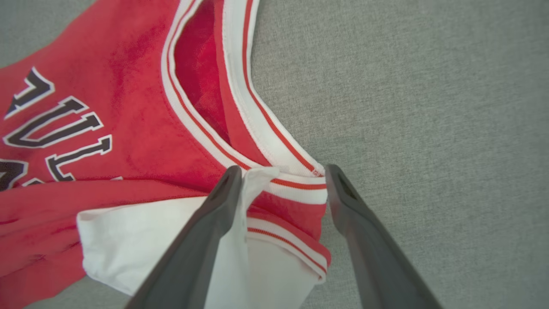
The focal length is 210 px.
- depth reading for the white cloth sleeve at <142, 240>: 5 inches
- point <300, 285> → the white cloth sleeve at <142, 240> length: 4 inches
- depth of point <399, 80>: 6 inches
